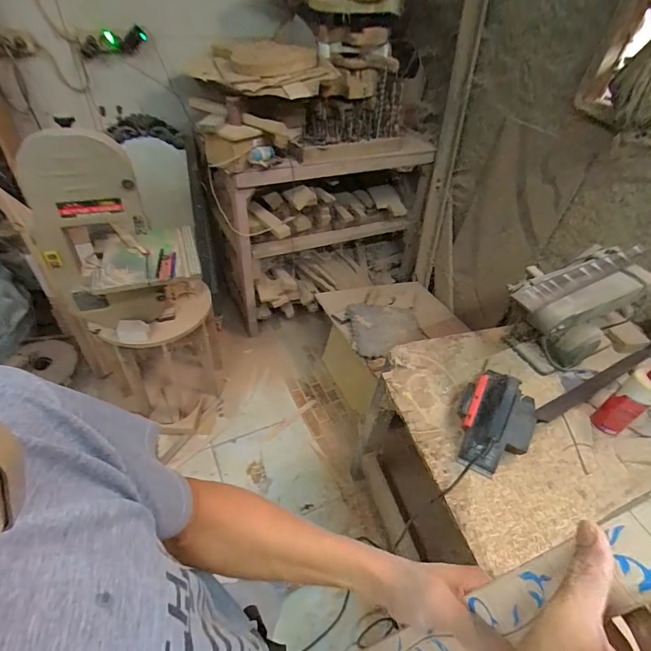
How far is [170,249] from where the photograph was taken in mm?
1160

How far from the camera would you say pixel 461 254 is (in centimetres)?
180.7

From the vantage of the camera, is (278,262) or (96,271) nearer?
(96,271)

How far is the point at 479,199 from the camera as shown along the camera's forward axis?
1696 mm

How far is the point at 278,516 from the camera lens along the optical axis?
1.283ft

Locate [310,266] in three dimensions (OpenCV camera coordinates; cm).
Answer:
(-7.5, -29.5, 188.8)

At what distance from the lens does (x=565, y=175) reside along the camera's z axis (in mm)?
1325

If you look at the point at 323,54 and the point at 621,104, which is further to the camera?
the point at 323,54

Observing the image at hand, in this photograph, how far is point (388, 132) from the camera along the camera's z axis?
1.653 m

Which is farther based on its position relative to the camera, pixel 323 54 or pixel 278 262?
pixel 278 262

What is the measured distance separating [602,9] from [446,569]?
1530mm

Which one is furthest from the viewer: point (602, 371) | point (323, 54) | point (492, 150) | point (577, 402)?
point (492, 150)

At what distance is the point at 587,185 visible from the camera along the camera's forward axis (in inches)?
49.32

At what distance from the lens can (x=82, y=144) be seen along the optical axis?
2.828 feet

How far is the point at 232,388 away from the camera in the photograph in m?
1.688

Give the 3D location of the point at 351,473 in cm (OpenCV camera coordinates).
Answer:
(10.1, 57.8, 147.1)

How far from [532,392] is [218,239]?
1.445 meters

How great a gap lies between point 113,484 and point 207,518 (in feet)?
0.569

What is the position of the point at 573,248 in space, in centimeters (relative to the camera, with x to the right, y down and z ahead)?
(91.4, -28.4, 138.8)

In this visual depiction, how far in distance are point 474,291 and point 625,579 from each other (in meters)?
1.585

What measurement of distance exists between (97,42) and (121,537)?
1.614 m

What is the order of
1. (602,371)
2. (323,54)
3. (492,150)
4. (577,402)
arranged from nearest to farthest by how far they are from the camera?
(577,402), (602,371), (323,54), (492,150)

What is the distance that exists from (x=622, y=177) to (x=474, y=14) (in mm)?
851
